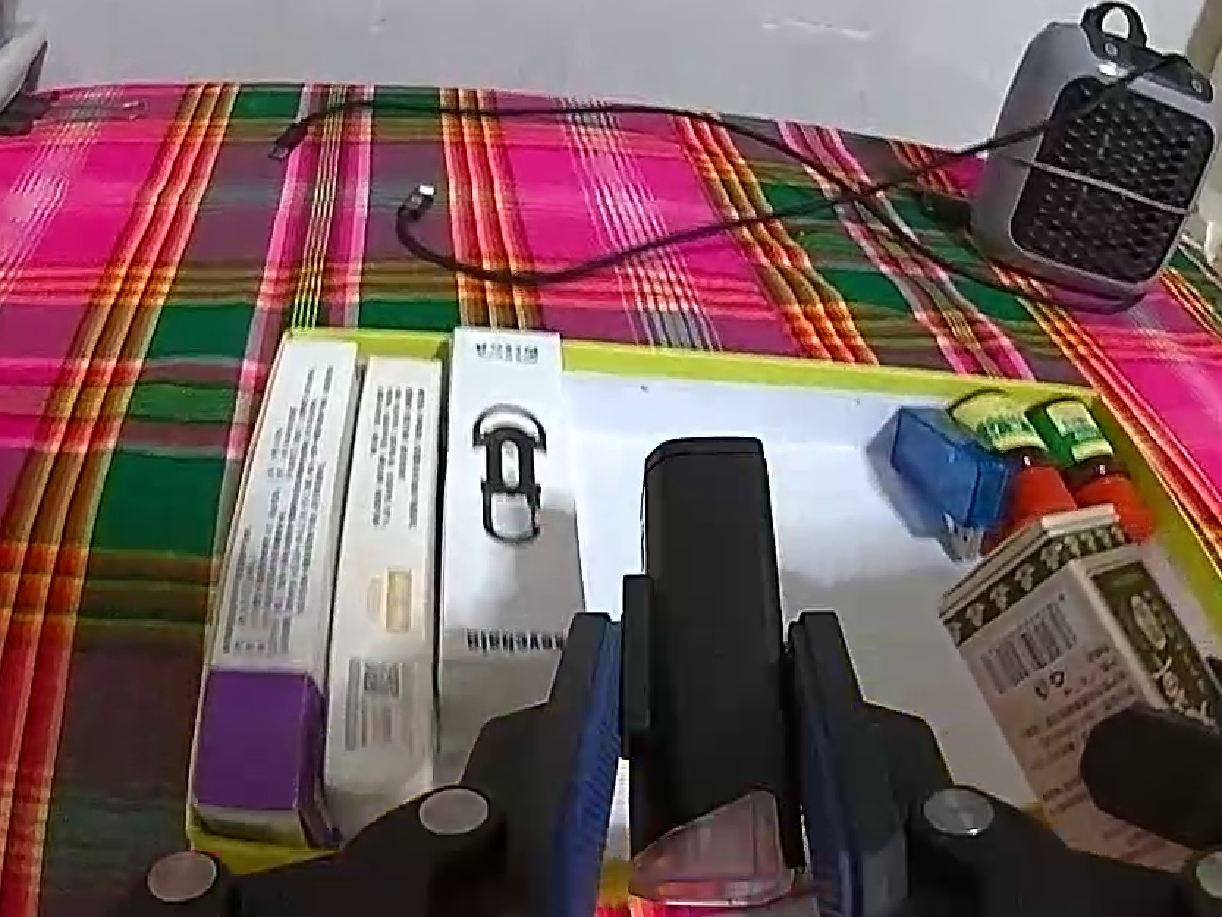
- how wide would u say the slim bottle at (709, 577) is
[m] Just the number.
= 0.02
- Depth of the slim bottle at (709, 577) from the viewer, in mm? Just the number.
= 124
